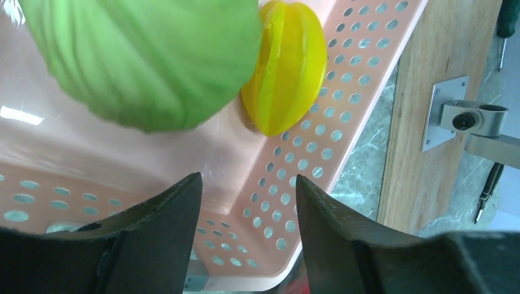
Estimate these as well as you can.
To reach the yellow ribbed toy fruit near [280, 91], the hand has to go right.
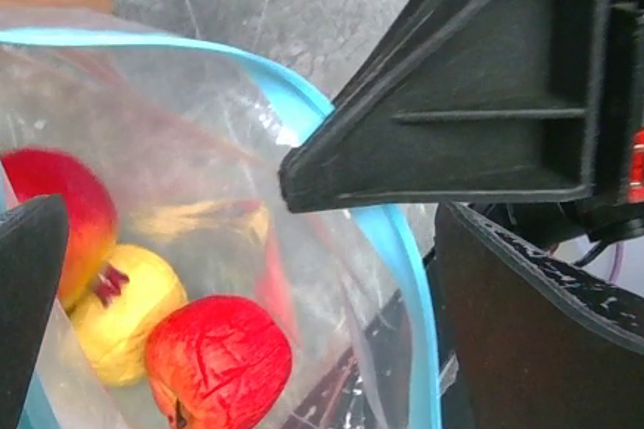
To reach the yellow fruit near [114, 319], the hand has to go left.
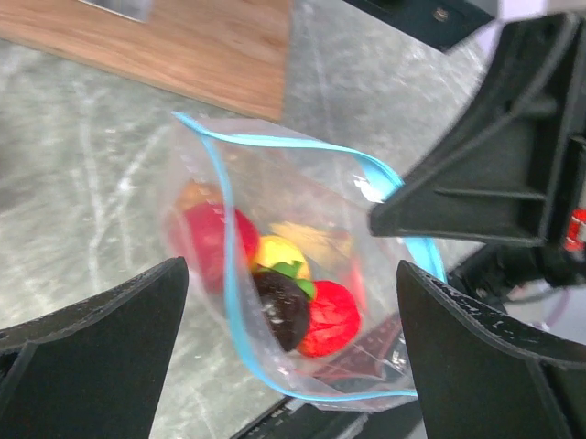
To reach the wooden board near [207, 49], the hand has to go left.
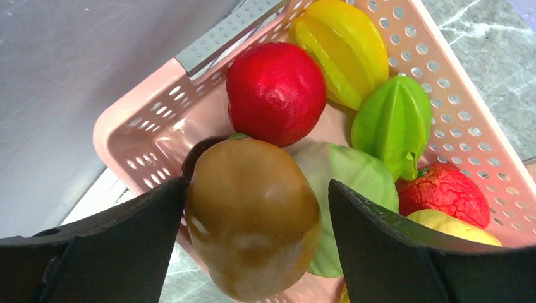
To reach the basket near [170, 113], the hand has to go left.
